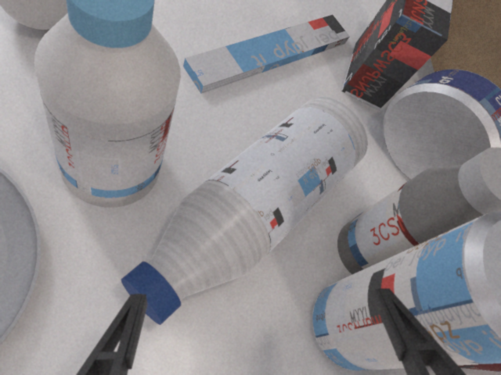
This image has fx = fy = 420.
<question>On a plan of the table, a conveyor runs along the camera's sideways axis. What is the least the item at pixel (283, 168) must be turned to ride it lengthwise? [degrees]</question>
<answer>46°</answer>
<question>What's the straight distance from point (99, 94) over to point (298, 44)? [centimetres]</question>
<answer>21.9 centimetres</answer>
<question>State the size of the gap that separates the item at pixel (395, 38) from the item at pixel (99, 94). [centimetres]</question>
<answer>16.3 centimetres</answer>
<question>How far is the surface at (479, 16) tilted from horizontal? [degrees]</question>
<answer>28°</answer>
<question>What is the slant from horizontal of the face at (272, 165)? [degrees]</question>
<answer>13°</answer>
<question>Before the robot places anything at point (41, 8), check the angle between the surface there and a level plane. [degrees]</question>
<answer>76°</answer>
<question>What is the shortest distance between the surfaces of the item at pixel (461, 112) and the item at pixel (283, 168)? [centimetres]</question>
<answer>4.6 centimetres</answer>
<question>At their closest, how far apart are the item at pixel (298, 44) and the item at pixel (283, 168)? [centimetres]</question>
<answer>5.2 centimetres</answer>
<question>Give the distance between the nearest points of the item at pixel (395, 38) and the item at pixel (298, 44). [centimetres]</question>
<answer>0.9 centimetres</answer>
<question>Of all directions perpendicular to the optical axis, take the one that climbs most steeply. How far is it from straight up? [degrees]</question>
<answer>60°</answer>
